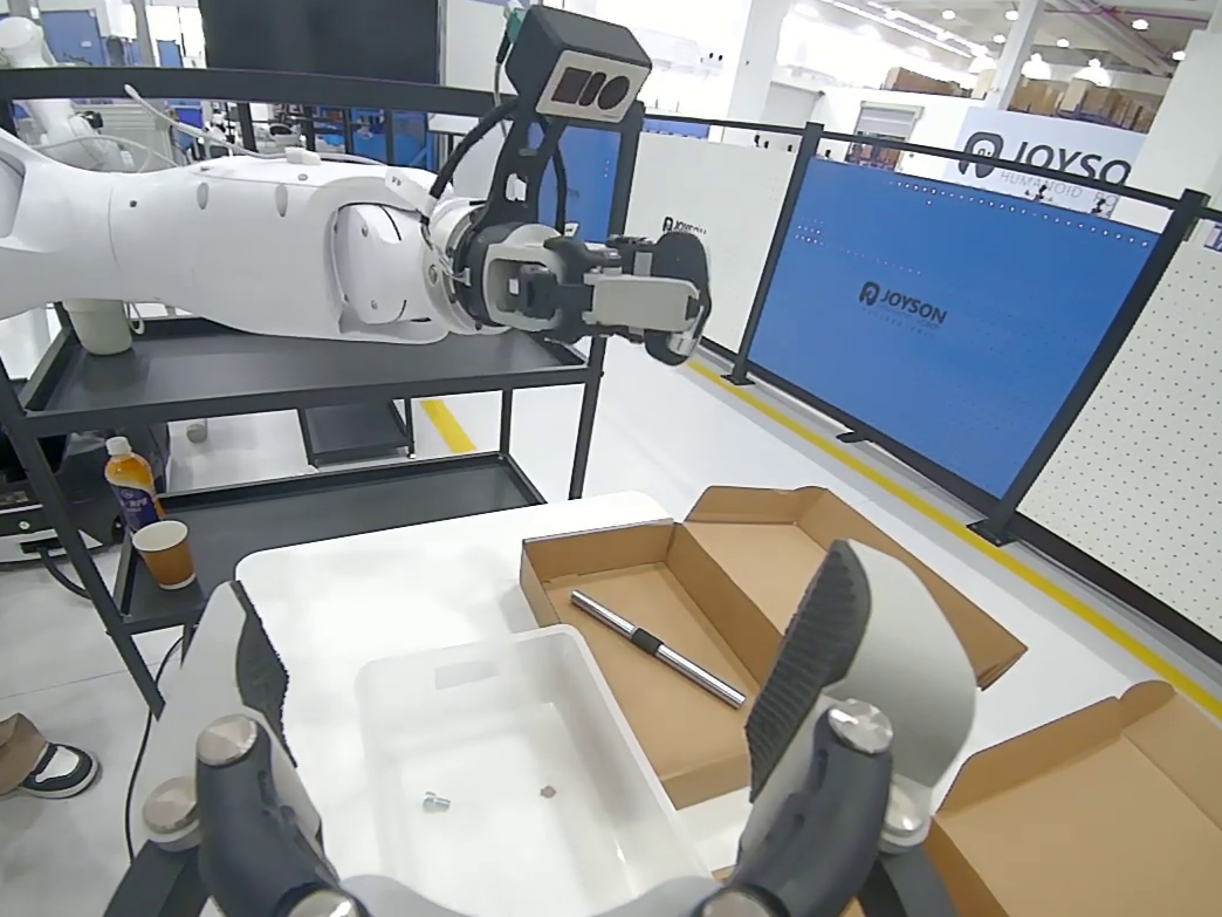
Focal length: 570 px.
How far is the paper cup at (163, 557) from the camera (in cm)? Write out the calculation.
True size: about 9.7 cm
Edge pixels: (157, 521), (168, 588)
Size in the image = sqrt((168 - 157)^2 + (588 - 521)^2) = 68 px
Distance = focal length * true size / size in the image = 570 * 9.7 / 68 = 81.3 cm
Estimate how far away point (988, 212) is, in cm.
163.5
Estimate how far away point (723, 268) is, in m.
2.54
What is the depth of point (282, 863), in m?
0.07
